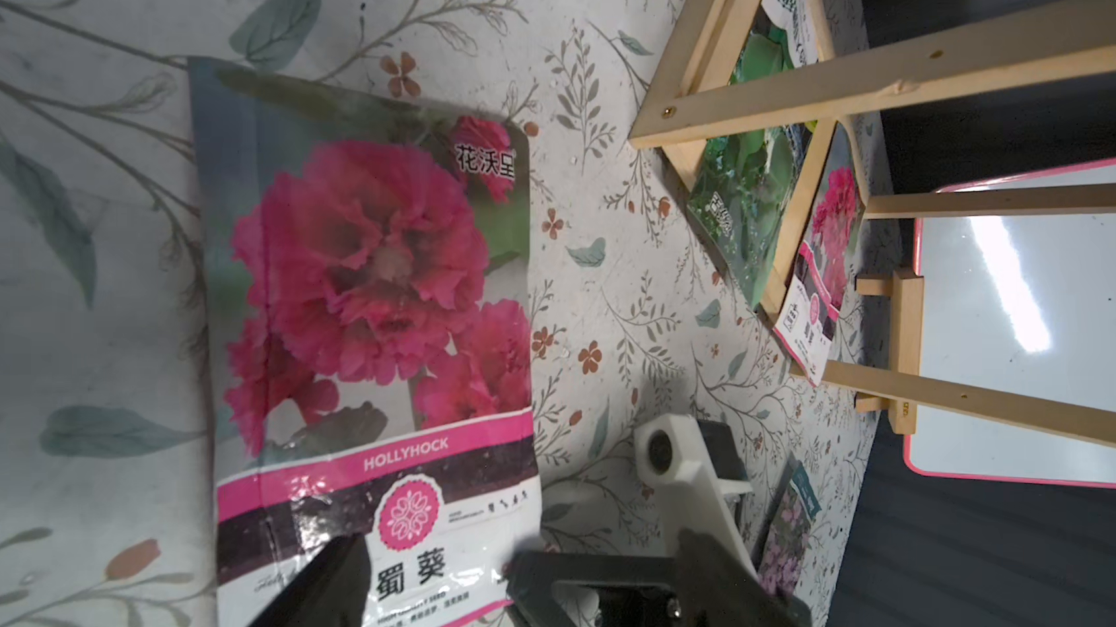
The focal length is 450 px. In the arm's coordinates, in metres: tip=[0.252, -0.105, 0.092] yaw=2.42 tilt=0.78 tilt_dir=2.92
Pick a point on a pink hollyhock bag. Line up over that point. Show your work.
Pink hollyhock bag: at (369, 197)
Spot straight below the gripper: (378, 448)
Offset right in the image ≈ 0.001 m
Offset up in the image ≈ 0.076 m
Image right, in the arm's axes = (cos(yaw), sin(yaw)) = (cos(2.42), sin(2.42)) = (-0.751, 0.661)
Image up, in the arm's axes = (-sin(yaw), cos(yaw)) = (-0.661, -0.751)
Move = offset right × image right + offset up × image up = 0.001 × (-0.751, 0.661) + 0.076 × (-0.661, -0.751) = (-0.051, -0.056) m
Goal = tip + move = (0.252, -0.105) + (-0.051, -0.056) = (0.201, -0.161) m
Distance to move = √((-0.051)² + (-0.056)²) = 0.076 m
Lined up before moving (within 0.02 m)? 0.076 ≥ 0.02, so no
